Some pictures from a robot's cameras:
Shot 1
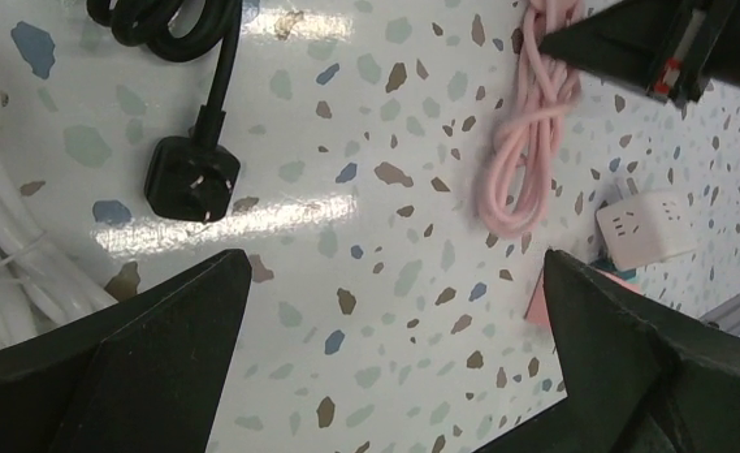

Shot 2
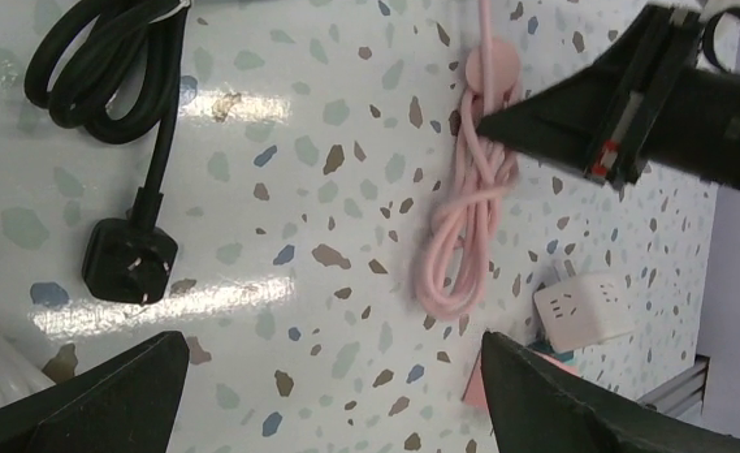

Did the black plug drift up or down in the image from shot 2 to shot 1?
up

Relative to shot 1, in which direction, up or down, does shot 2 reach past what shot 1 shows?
up

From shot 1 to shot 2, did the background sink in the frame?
yes

